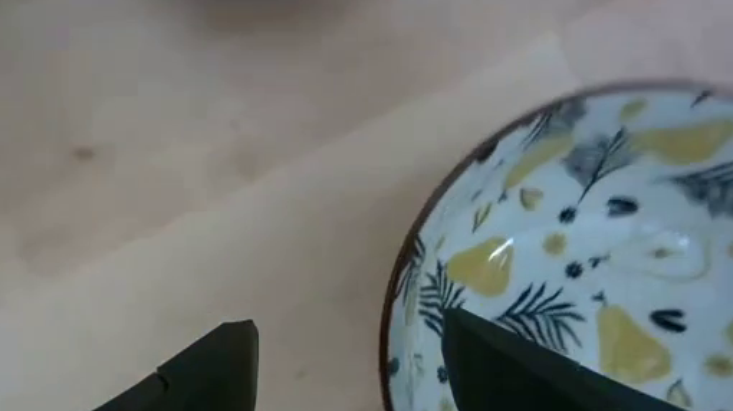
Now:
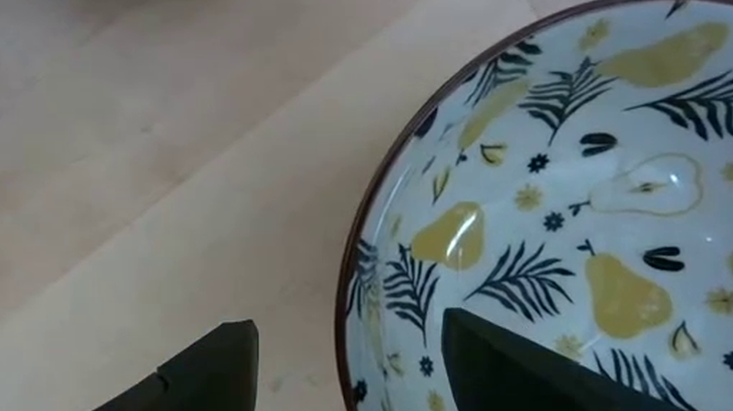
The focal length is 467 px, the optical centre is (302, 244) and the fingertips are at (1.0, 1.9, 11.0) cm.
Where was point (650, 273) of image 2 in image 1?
[655, 331]
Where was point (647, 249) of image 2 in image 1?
[654, 309]
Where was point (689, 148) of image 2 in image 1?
[701, 223]
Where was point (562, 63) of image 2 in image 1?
[602, 130]
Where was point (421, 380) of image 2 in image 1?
[437, 384]
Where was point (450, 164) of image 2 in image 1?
[492, 200]
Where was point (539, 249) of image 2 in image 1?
[557, 292]
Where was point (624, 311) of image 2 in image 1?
[627, 361]
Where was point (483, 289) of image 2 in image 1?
[503, 319]
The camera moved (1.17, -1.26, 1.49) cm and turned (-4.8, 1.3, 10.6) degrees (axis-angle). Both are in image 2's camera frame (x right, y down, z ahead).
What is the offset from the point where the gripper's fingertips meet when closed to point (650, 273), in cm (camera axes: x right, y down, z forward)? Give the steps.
In image 1: (655, 331)
Lens distortion: small
Without the rotation = (655, 331) rotated by (4.8, -1.3, -10.6) degrees = (643, 227)
Shift in y = 227 − 273 = -46 px
Pixels from centre = 227 − 244 = -17 px
Depth = (focal length × move down − pixels from centre × move ahead) / shift = (467 × (-1.26) − (-17) × 1.49) / (-46) = (-588.42 − (-25.33)) / (-46) = -563.09 / (-46) = 12.2 cm
Right of the camera = (x − centre x) × depth / focal length = (650 − 302) × 12.2 / 467 = 9.1 cm
Down from the camera = (y − centre y) × depth / focal length = (273 − 244) × 12.2 / 467 = 0.8 cm
Offset = (right, down, depth) − fingertips = (9.1, 0.8, 12.2) − (1.0, 1.9, 11.0) = (8.1, -1.1, 1.2) cm
Between the fingers? no
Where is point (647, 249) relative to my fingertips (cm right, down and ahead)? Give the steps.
In image 1: (654, 309)
Lens distortion: small
Without the rotation = (654, 309) rotated by (4.8, -1.3, -10.6) degrees = (639, 206)
Shift in y = 206 − 249 = -43 px
Pixels from centre = 206 − 244 = -38 px
Depth = (focal length × move down − pixels from centre × move ahead) / shift = (467 × (-1.26) − (-38) × 1.49) / (-43) = (-588.42 − (-56.62)) / (-43) = -531.8 / (-43) = 12.4 cm
Right of the camera = (x − centre x) × depth / focal length = (647 − 302) × 12.4 / 467 = 9.2 cm
Down from the camera = (y − centre y) × depth / focal length = (249 − 244) × 12.4 / 467 = 0.1 cm
Offset = (right, down, depth) − fingertips = (9.2, 0.1, 12.4) − (1.0, 1.9, 11.0) = (8.2, -1.8, 1.4) cm
Between the fingers? no
